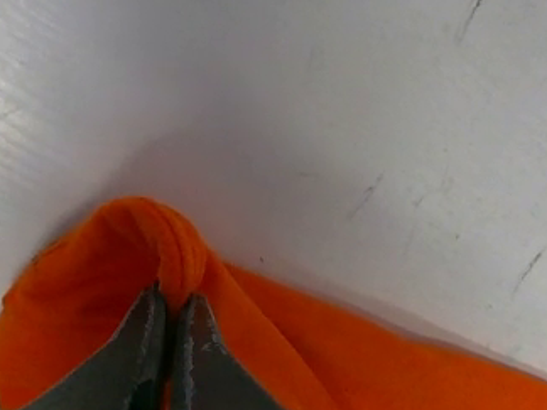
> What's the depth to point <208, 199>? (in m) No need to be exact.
Looking through the camera, point <208, 199> is about 0.18 m away.
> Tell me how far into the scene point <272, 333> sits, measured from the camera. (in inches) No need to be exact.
The depth of point <272, 333> is 7 in.
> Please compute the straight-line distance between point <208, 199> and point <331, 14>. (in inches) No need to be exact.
Between point <208, 199> and point <331, 14>, the distance is 2 in.
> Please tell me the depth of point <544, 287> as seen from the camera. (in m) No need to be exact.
The camera is separated from point <544, 287> by 0.22 m.
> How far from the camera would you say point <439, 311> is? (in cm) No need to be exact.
Along the camera's viewing axis, point <439, 311> is 22 cm out.
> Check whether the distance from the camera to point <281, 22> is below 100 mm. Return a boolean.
False
